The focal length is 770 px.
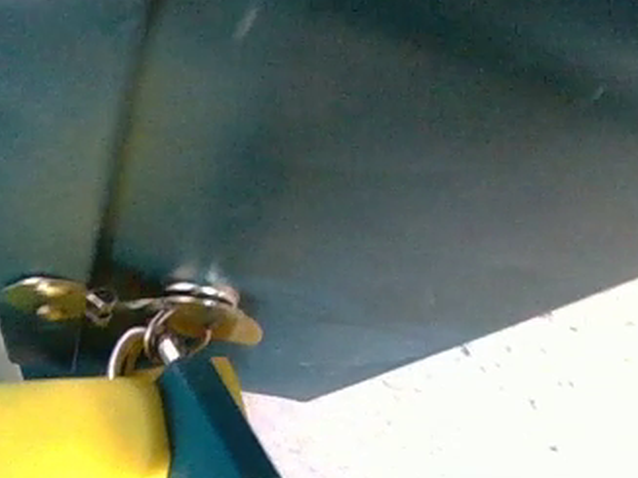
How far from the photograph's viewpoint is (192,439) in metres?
0.104

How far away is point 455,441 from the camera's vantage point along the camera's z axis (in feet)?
0.774

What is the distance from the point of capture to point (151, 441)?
0.106m

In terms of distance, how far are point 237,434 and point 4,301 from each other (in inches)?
1.60

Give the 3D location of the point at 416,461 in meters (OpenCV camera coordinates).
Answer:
(0.033, 0.076, 0.262)

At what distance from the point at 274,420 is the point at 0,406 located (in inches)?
12.12

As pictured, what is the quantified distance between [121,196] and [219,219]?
11 millimetres

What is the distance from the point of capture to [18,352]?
13.3 centimetres

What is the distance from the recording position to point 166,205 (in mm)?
84

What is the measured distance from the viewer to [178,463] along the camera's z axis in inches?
4.12

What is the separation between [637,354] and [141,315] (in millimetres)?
104

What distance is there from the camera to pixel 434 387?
24.1 cm

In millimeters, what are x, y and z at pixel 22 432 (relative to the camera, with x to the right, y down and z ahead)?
(-42, 27, 107)

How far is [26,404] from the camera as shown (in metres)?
0.109

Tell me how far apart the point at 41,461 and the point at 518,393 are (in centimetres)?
13.2

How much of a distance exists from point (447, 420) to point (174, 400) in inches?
5.77

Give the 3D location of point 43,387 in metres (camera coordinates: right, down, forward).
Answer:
(-0.040, 0.021, 0.110)

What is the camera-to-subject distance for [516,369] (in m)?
0.200
